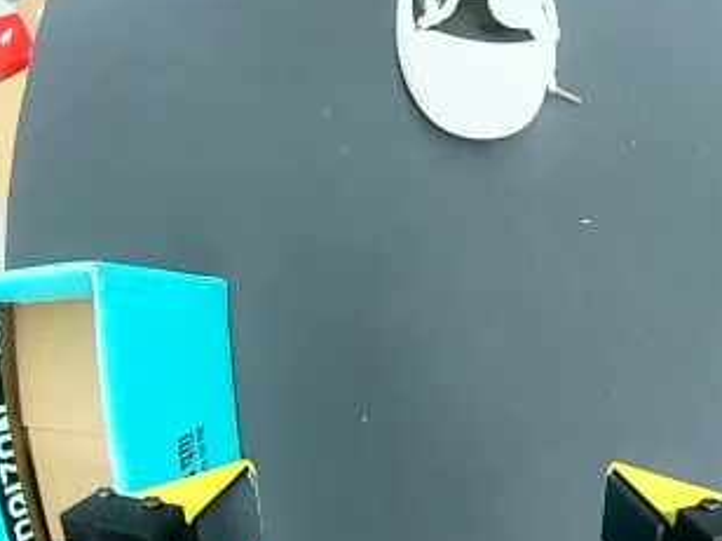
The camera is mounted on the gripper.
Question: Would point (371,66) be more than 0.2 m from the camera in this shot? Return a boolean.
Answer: True

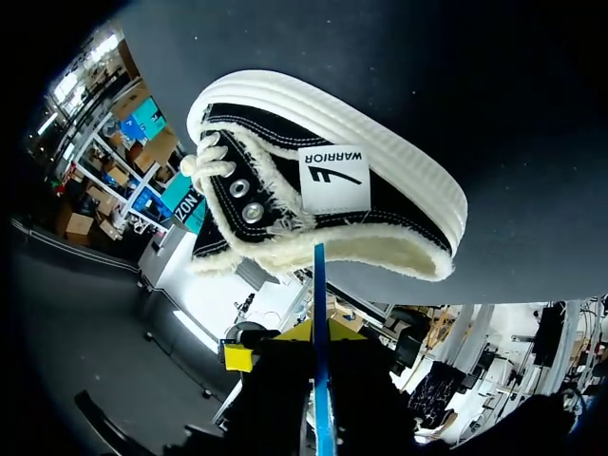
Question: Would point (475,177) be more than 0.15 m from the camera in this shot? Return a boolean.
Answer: False

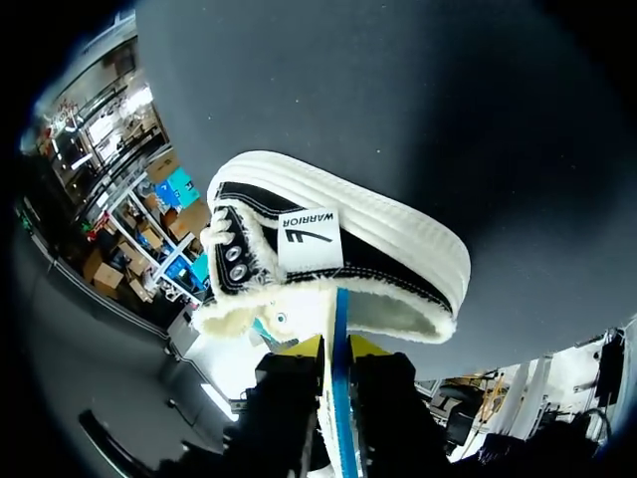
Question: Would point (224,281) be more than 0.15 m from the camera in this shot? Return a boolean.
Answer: False

